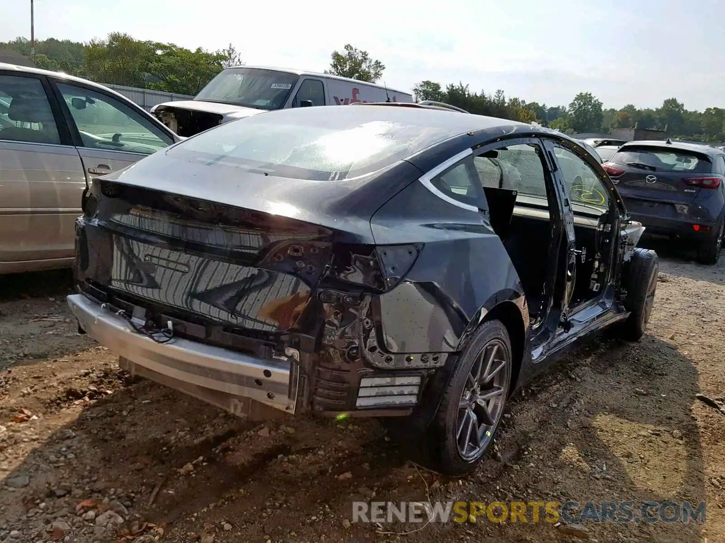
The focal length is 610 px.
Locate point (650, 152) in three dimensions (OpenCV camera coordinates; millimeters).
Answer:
(4209, -1742, 8922)

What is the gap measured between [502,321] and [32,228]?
336 centimetres

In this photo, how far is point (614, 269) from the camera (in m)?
4.61

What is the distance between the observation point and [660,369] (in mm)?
4637

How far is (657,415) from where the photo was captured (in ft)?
12.6

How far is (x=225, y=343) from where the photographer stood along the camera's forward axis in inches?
91.5

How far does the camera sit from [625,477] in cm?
310

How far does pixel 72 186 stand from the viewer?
446cm

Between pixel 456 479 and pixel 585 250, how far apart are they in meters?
2.26

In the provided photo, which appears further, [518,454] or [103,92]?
[103,92]

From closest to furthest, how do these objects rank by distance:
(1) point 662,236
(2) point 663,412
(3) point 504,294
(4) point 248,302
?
(4) point 248,302, (3) point 504,294, (2) point 663,412, (1) point 662,236

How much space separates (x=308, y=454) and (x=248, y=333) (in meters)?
0.92

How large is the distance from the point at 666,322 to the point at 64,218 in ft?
17.6

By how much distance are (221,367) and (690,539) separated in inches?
86.2

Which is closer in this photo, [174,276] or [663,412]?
[174,276]

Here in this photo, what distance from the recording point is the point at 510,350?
3.02 m

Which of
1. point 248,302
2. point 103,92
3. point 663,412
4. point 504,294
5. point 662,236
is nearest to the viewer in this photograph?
point 248,302

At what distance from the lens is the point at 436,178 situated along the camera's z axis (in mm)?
2654

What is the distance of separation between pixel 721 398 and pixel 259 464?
325cm

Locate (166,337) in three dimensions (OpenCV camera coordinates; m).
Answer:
(-0.78, 0.26, 2.41)

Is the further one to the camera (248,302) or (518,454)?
(518,454)

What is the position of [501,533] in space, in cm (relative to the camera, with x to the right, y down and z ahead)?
(59, 111, 257)

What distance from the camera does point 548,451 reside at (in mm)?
3248
